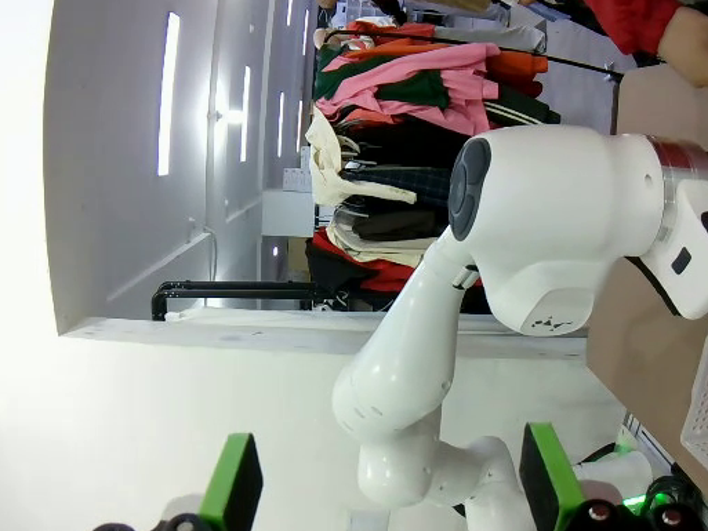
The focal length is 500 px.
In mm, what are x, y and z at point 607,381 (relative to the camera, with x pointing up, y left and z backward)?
(-208, -461, -813)

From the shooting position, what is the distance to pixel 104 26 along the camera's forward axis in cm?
187.7

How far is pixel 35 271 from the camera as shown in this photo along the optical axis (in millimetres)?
1612

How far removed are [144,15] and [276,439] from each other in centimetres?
219.7

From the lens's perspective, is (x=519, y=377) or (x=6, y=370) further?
(x=6, y=370)

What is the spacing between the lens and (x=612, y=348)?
2.656 ft

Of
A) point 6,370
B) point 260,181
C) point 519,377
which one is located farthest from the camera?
point 260,181

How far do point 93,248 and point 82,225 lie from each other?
14.1 cm

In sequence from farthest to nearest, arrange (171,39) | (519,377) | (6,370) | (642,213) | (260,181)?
(260,181) → (171,39) → (6,370) → (519,377) → (642,213)

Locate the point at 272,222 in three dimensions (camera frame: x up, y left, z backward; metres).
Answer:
(0.471, 0.891, -5.424)

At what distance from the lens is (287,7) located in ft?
17.95

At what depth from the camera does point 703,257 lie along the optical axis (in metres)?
0.26

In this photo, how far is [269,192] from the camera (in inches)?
213.50

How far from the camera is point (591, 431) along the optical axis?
1.52 m

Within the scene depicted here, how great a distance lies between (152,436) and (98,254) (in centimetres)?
90.5

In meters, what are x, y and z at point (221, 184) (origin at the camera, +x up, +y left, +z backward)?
(0.674, 1.092, -4.002)

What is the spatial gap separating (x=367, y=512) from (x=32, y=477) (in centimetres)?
148.4

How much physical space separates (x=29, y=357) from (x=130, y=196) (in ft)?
3.36

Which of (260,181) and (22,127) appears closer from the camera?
(22,127)

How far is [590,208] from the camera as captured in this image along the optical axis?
0.919 feet

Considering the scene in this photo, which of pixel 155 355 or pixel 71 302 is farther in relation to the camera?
pixel 71 302

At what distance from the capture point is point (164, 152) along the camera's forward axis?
110.29 inches

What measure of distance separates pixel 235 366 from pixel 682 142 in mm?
1470
